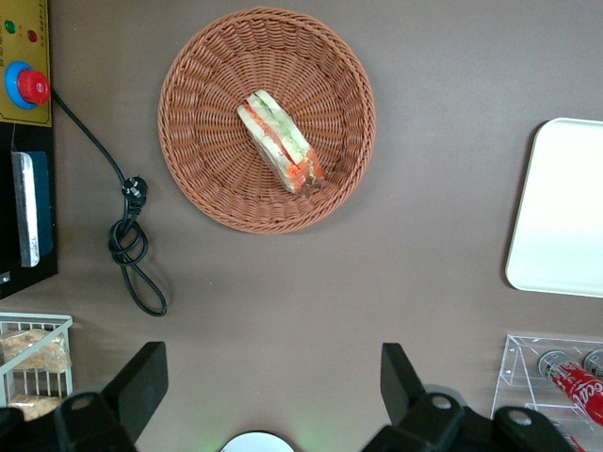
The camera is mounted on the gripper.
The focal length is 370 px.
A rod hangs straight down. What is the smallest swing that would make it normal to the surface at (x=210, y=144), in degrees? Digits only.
1
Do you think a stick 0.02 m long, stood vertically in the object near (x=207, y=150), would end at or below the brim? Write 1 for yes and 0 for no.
1
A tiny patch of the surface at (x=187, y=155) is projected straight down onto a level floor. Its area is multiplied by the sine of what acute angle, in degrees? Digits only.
33
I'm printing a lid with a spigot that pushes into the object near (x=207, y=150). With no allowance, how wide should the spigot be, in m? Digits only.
0.28
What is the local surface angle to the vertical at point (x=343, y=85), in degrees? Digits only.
30
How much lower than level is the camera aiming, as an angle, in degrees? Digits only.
79
